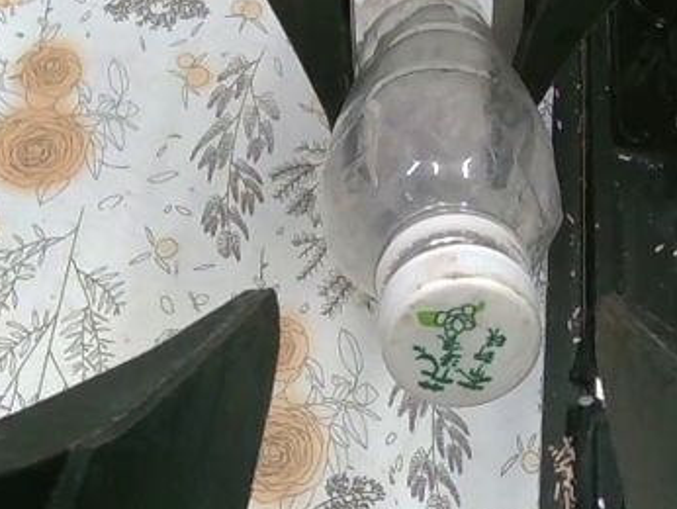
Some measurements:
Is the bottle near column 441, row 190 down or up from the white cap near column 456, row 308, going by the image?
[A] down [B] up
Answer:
[B]
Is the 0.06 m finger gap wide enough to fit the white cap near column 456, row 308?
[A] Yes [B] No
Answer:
[A]
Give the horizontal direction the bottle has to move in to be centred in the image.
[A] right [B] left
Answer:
[B]
